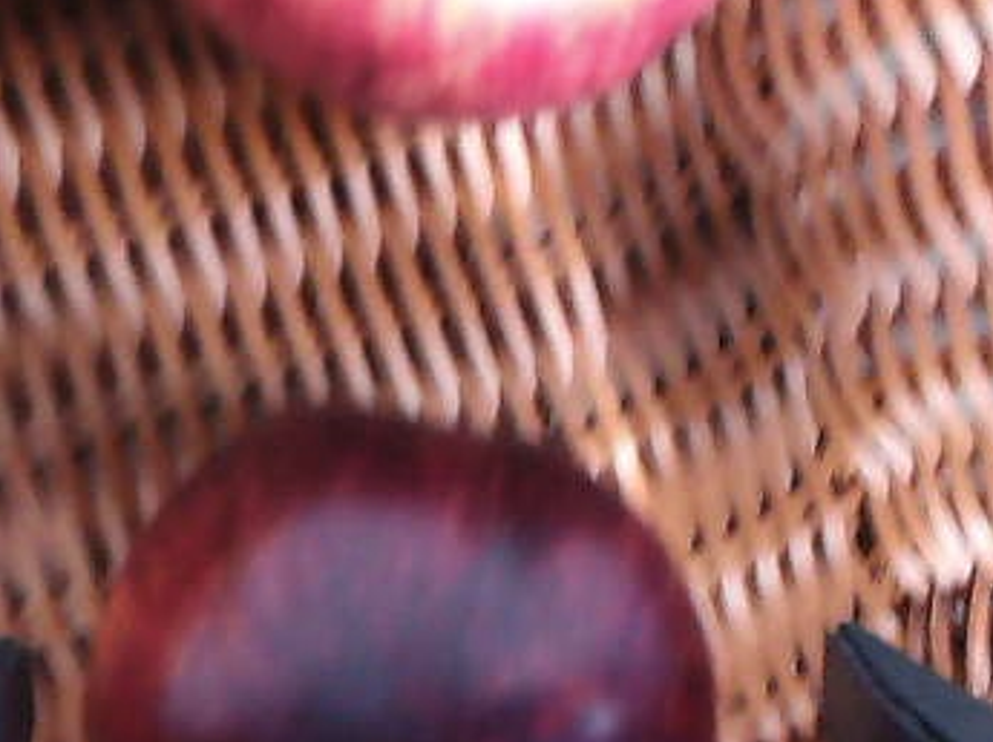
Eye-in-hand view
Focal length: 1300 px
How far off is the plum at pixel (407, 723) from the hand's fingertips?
around 2 cm
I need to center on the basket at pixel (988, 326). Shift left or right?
right
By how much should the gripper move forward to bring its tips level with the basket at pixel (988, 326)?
around 4 cm
